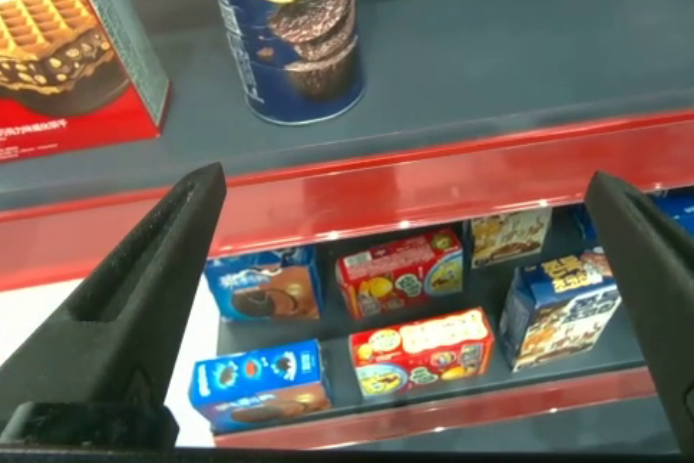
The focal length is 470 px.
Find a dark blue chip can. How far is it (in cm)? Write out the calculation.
Position in the image: (291, 33)
Endpoints: (228, 40), (356, 17)
Span in pixels = √((356 − 228)² + (40 − 17)²) = 130 px
Actual span ≈ 5.8 cm
Depth = focal length × actual span ÷ span in pixels = 470 × 5.8 ÷ 130 = 21.0 cm
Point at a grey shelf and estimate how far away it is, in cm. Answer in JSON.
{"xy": [557, 53], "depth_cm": 25.2}
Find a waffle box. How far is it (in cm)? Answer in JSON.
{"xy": [26, 53], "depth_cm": 19.6}
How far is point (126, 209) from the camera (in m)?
0.216
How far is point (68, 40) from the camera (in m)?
0.195
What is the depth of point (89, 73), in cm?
20.6
